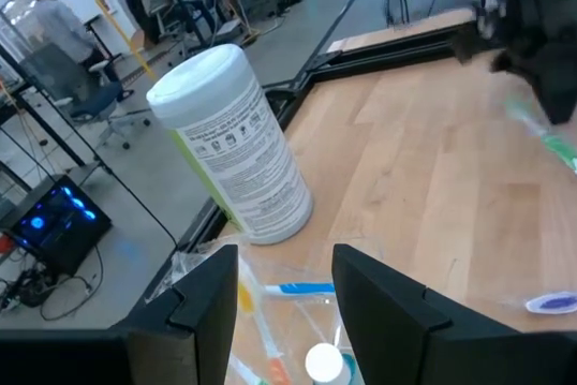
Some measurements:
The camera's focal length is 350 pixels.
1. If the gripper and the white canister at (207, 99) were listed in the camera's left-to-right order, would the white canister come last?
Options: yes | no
no
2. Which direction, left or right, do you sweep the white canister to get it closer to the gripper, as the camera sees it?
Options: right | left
right
